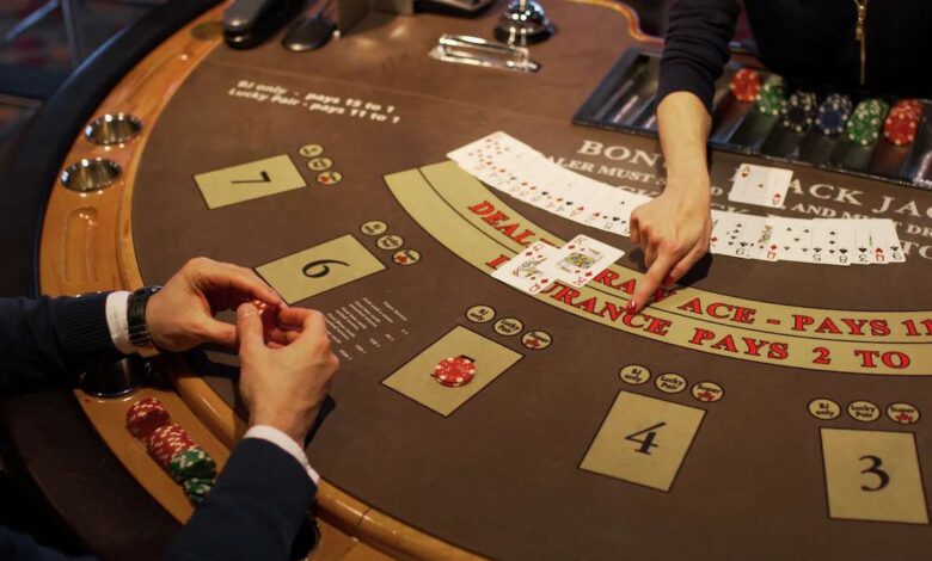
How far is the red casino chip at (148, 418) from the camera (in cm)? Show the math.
Edges: (128, 429), (165, 408)
Physical size ≈ 5.5 cm
Apparent size = √((165 - 128)² + (429 - 408)²) = 43 px
Focal length ≈ 1060 px
Depth = focal length × physical size / apparent size = 1060 × 5.5 / 43 = 135.6 cm
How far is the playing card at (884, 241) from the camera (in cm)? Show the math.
Edges: (875, 218), (890, 263)
Physical size ≈ 7.5 cm
Apparent size = √((890 - 875)² + (263 - 218)²) = 47 px
Depth = focal length × physical size / apparent size = 1060 × 7.5 / 47 = 169.1 cm
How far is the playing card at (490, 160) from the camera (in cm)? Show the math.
Edges: (447, 154), (545, 159)
Physical size ≈ 17.8 cm
Apparent size = √((545 - 447)² + (159 - 154)²) = 98 px
Depth = focal length × physical size / apparent size = 1060 × 17.8 / 98 = 192.5 cm
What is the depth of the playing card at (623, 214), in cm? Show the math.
Edges: (605, 187), (650, 200)
Physical size ≈ 7.8 cm
Apparent size = √((650 - 605)² + (200 - 187)²) = 47 px
Depth = focal length × physical size / apparent size = 1060 × 7.8 / 47 = 175.9 cm
